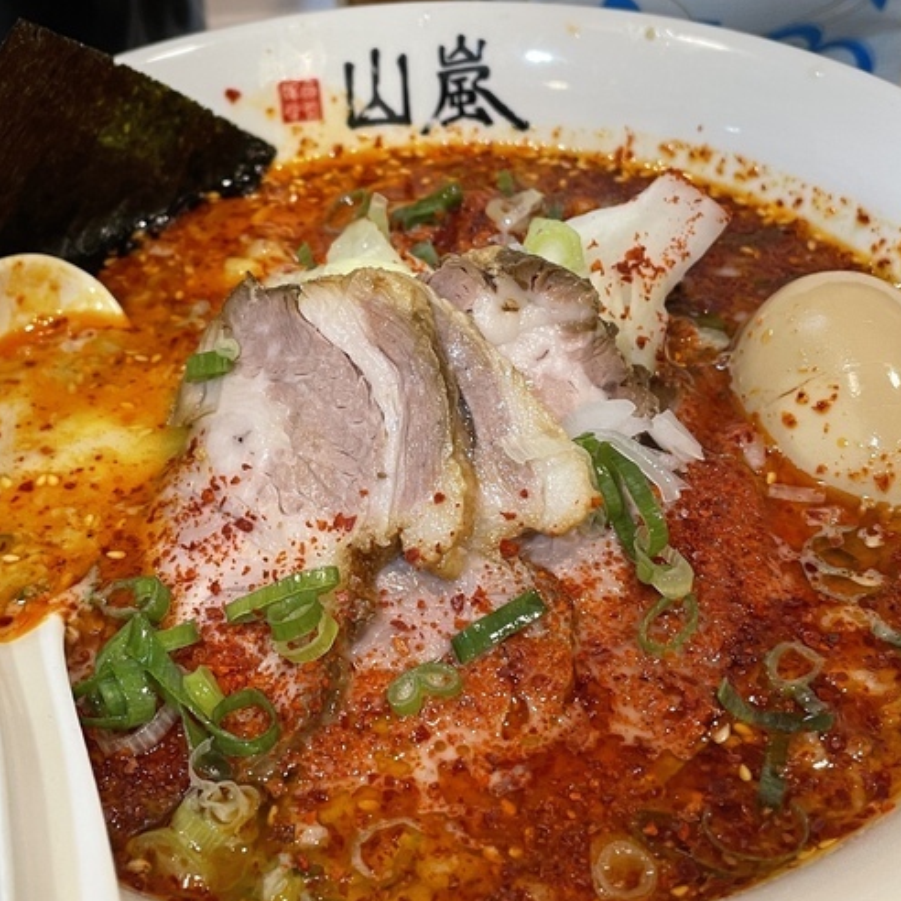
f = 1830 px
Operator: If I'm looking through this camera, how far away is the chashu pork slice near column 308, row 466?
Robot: 32 cm
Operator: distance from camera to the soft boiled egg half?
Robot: 34 cm
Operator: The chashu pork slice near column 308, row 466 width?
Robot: 5 cm
